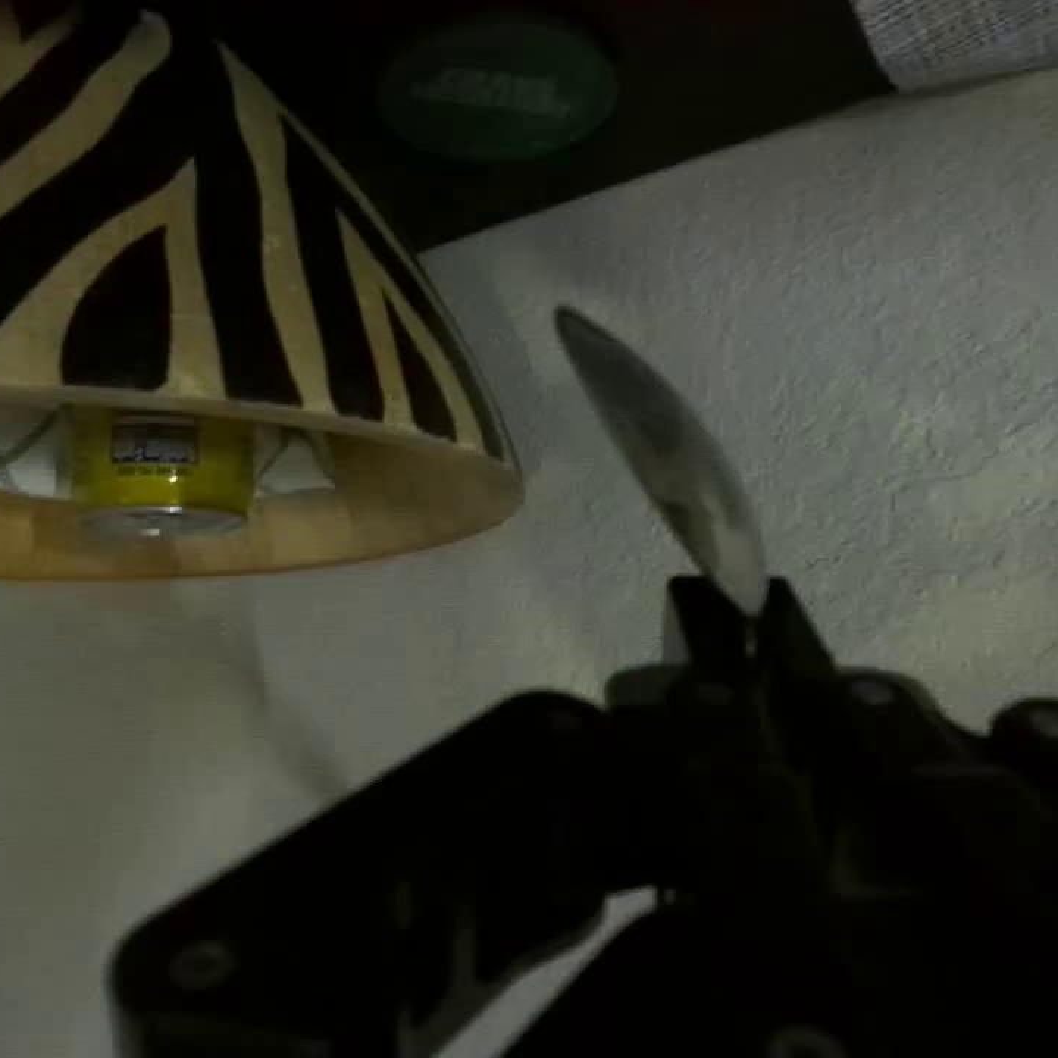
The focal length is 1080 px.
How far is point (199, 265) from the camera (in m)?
0.28
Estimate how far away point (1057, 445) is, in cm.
38.6
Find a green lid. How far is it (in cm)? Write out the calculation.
Position in the image: (500, 83)
Endpoints: (379, 87), (616, 87)
Apparent size = 616 - 379 = 237 px
Real size ~ 8.9 cm
Distance from the camera = focal length * real size / apparent size = 1080 * 8.9 / 237 = 40.6 cm
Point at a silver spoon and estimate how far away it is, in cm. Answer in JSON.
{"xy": [695, 497], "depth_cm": 16.6}
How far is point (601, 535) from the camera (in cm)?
48.7
